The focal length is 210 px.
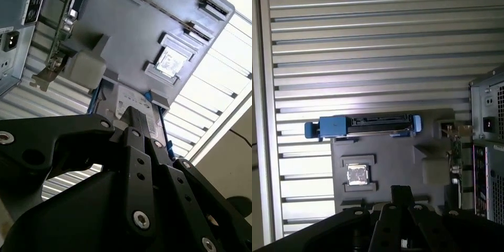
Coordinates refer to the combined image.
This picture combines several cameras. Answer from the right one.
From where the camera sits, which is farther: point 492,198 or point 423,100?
point 423,100

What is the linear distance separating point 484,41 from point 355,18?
0.227 meters

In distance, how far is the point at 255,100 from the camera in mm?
369

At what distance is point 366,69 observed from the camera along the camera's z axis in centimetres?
36.3

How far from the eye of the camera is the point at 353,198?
1.174 feet

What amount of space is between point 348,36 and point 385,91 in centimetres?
11.6

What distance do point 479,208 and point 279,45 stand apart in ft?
1.443

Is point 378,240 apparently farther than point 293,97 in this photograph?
No

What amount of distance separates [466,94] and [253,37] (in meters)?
0.386

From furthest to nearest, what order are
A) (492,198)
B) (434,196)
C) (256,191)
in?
(256,191) > (434,196) > (492,198)

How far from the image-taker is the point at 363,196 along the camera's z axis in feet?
1.170

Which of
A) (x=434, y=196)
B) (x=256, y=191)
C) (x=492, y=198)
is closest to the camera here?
(x=492, y=198)

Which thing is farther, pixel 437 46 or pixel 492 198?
pixel 437 46

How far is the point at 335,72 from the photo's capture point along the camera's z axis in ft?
1.198

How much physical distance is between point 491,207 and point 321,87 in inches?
13.01

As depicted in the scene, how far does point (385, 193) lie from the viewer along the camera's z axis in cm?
35.5

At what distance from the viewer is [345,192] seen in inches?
14.04

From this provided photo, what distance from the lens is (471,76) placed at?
1.162 ft

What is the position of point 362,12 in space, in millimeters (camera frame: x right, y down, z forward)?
(-27, -197, 362)

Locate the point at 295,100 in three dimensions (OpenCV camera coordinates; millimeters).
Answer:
(-144, -45, 368)

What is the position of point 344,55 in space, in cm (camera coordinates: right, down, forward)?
(-5.8, -12.2, 36.4)

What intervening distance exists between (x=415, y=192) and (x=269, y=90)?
31.0 centimetres

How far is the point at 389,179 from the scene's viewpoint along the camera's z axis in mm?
354
